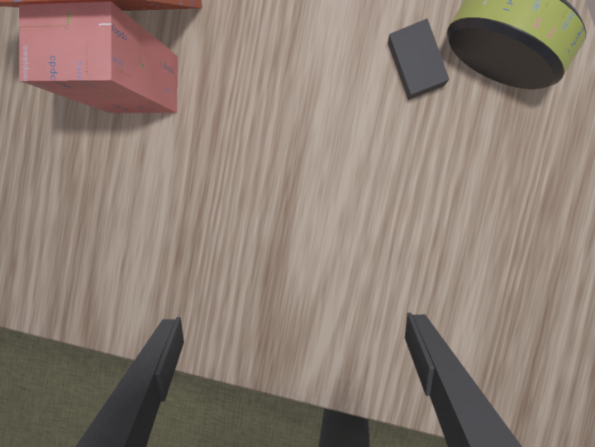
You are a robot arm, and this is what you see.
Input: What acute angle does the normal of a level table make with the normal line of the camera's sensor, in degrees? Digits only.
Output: 8
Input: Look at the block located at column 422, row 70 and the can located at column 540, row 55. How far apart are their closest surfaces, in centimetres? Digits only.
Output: 0.8
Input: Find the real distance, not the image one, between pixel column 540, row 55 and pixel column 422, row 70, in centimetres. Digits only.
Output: 8.6
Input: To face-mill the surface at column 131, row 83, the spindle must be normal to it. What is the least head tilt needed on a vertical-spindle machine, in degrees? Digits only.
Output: 90
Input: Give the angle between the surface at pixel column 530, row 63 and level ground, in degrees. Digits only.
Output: 90
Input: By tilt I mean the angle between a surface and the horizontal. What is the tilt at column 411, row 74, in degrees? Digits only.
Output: 0
